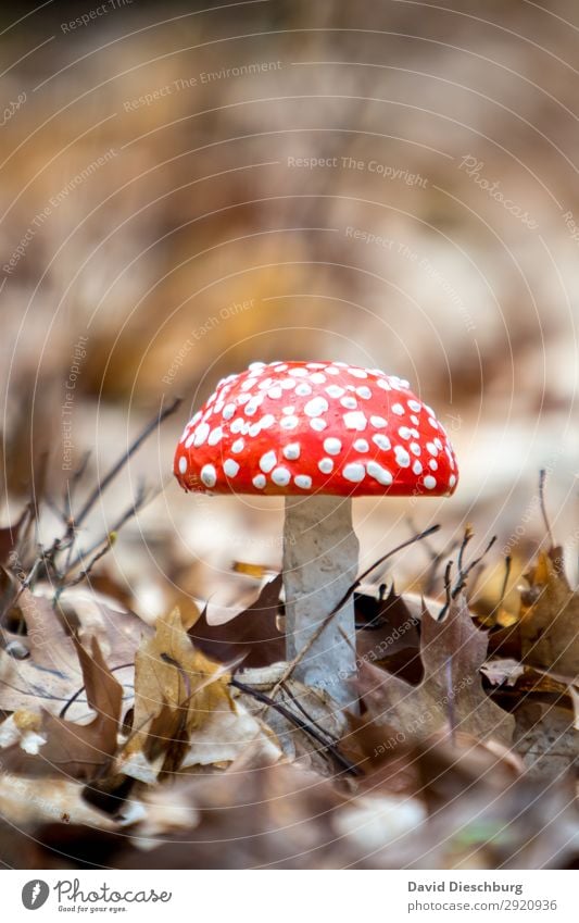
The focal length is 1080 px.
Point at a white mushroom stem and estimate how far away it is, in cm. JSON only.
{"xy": [321, 590], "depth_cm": 40.3}
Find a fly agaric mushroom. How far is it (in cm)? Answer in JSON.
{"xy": [317, 479], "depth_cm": 35.6}
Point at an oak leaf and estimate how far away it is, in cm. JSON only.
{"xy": [440, 684], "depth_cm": 36.0}
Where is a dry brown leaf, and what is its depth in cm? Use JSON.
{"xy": [173, 694], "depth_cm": 34.1}
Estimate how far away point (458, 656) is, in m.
0.364
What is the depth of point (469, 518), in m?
0.469
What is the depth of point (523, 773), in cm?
35.2
